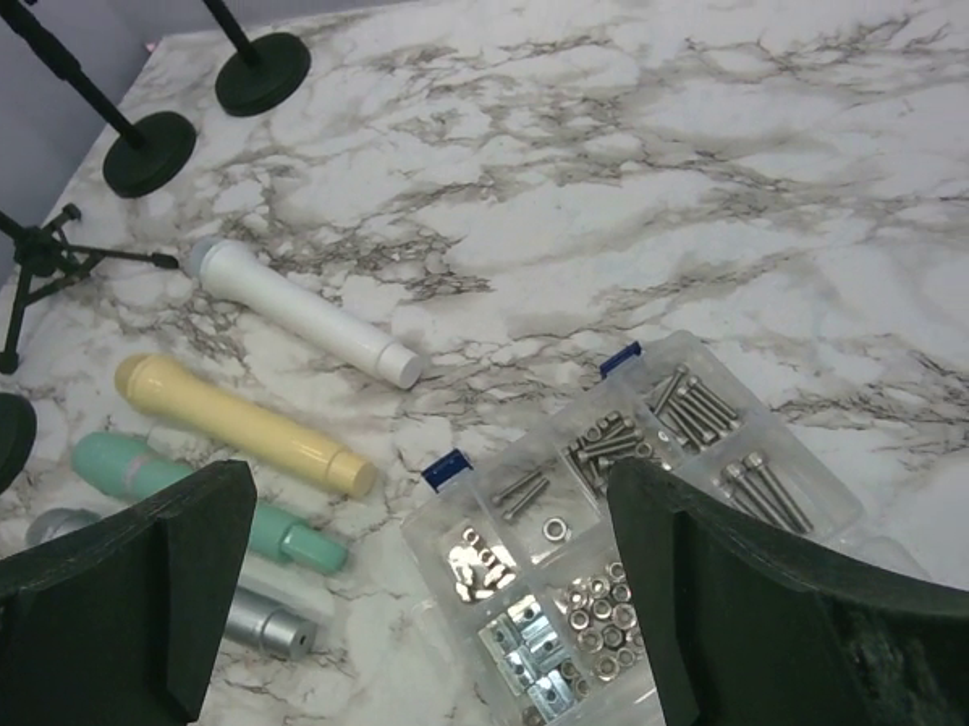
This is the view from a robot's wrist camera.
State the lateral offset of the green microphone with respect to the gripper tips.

9.1 inches left

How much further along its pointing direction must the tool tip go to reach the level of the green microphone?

6.7 inches

